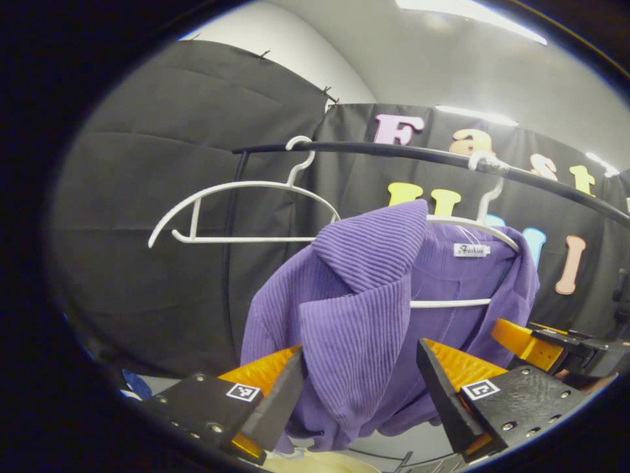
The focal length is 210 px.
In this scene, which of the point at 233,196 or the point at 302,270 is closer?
the point at 302,270

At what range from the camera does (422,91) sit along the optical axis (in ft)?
5.284

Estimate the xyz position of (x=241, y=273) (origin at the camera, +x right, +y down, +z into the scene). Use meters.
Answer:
(-0.381, 0.207, 1.004)

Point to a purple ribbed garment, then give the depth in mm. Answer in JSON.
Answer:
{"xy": [363, 275], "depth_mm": 143}

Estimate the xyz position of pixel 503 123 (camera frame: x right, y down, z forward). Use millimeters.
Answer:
(977, -740, 617)

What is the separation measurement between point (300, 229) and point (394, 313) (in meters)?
0.971

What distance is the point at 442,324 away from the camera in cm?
20.9

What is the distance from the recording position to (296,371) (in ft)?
0.371

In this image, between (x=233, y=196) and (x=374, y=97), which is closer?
(x=233, y=196)

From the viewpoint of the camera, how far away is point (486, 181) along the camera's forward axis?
0.687 meters

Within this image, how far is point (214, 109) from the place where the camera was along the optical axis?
0.721m

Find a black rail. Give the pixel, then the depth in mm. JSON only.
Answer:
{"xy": [434, 157], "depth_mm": 218}

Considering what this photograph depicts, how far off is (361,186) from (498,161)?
0.841 metres

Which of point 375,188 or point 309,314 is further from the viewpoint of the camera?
point 375,188

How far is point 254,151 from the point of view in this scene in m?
0.424

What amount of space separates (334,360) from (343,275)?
74 millimetres

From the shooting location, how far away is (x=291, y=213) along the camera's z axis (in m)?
1.157

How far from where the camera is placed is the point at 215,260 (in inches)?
35.58

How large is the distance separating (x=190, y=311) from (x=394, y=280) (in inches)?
40.20

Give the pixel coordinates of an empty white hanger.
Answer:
[231, 197]
